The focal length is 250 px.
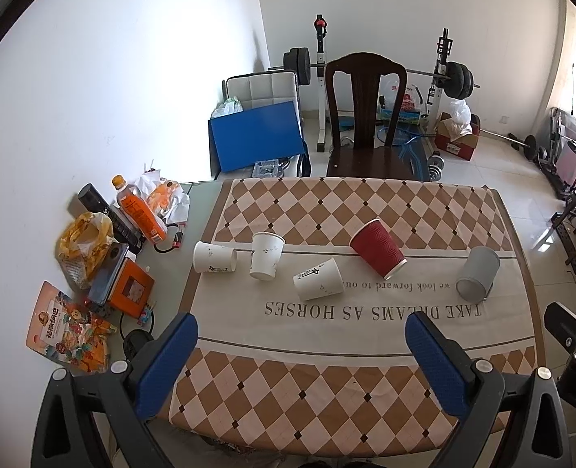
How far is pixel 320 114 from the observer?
213.8 cm

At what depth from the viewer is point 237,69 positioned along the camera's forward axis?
1.36 m

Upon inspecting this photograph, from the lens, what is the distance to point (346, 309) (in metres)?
0.49

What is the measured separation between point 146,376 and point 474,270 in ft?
1.84

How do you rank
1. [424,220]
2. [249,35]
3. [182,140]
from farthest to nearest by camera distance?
[249,35]
[182,140]
[424,220]

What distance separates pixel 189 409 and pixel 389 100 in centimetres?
228.5

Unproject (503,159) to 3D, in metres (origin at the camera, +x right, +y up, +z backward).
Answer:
(2.140, 0.772, -1.726)

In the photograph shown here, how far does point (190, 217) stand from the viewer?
706 mm

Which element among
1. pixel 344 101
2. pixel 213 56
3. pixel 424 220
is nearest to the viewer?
pixel 424 220

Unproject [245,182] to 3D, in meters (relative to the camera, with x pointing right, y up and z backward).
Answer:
(-0.133, 0.161, -0.761)

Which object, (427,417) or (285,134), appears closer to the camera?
(427,417)

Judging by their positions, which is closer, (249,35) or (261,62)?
(249,35)

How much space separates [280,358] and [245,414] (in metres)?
0.14

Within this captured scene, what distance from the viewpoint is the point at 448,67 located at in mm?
1350

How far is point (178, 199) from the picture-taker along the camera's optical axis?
74.5 cm

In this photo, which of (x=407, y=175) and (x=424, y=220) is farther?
(x=407, y=175)

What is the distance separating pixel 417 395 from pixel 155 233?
0.74 m

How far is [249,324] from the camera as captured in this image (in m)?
0.50

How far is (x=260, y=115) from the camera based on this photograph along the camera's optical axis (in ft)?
3.82

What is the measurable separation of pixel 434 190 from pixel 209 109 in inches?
42.77

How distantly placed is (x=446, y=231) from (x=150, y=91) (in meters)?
1.03

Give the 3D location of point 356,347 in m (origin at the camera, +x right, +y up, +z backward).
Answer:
(0.132, -0.222, -0.440)

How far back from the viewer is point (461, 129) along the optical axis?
157.7cm
